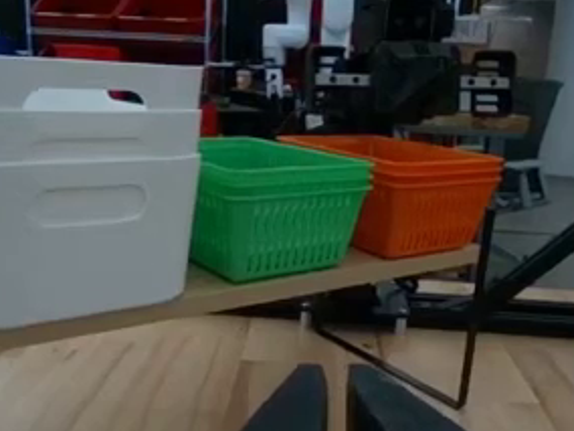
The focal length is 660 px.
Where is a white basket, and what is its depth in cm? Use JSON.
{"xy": [59, 235], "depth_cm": 33.0}
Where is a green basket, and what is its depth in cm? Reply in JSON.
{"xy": [277, 199], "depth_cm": 39.7}
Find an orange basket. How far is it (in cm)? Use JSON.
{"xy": [435, 181], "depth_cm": 46.2}
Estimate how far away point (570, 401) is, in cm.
60.0
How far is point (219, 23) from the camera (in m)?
3.570
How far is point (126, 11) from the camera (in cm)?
358.7
